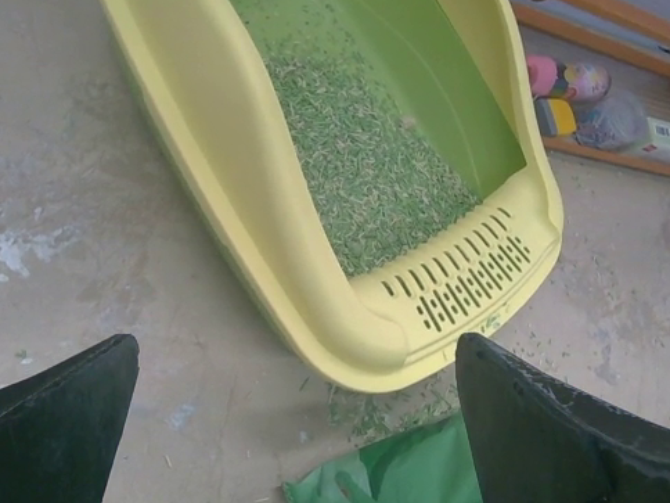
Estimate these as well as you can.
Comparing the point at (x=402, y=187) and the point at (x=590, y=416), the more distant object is the point at (x=402, y=187).
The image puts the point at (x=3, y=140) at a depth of 340 millimetres.
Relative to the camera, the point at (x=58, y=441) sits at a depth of 101 millimetres.
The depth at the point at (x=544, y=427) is 92 millimetres.
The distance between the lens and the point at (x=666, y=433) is 83 millimetres.
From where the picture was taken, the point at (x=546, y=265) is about 421 millimetres away.
